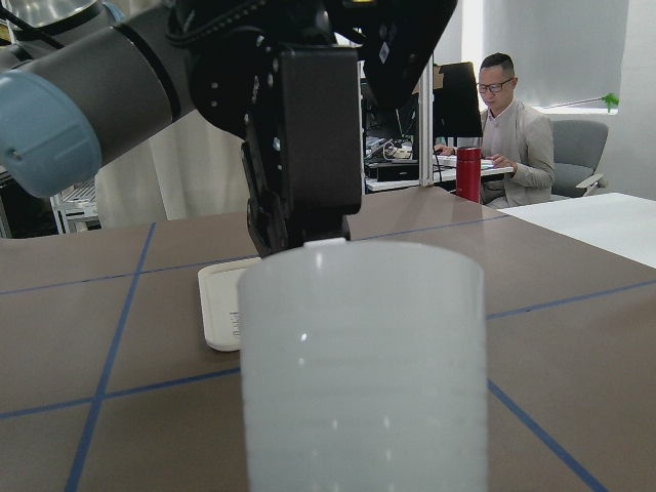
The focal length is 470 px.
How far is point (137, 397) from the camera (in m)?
0.51
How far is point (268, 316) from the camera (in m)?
0.15
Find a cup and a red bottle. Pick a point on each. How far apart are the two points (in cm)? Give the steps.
Cup: pixel (365, 381), depth ≈ 13.4 cm
Red bottle: pixel (467, 166), depth ≈ 127.0 cm
Gap in the image plane ≈ 43.8 cm
Depth gap = 127.0 - 13.4 = 113.6 cm
Distance = √(gap in the image plane² + depth gap²) = √(43.8² + 113.6²) = 121.8 cm
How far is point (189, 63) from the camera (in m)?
0.24
